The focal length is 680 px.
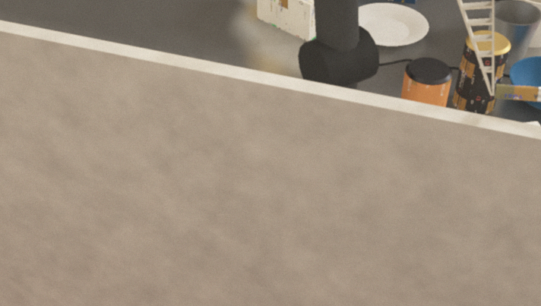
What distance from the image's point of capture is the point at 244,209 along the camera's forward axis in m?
0.837

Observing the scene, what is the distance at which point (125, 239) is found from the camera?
964mm

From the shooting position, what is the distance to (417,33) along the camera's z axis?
4.080 feet

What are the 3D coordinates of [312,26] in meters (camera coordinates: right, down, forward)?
(0.076, -0.230, 1.231)

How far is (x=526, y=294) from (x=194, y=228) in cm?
41.2

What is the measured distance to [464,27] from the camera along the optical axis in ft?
4.205

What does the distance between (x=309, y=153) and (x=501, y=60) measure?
0.428 m

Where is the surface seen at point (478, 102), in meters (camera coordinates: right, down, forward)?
(0.323, -0.079, 1.062)

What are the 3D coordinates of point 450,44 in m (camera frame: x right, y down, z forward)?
(0.328, -0.198, 1.239)

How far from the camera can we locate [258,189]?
0.804 metres

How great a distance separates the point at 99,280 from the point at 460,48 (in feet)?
2.437

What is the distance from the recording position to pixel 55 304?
1.159 meters

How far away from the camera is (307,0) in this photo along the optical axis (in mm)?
1206

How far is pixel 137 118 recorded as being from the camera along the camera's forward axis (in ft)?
2.606

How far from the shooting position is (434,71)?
37.97 inches
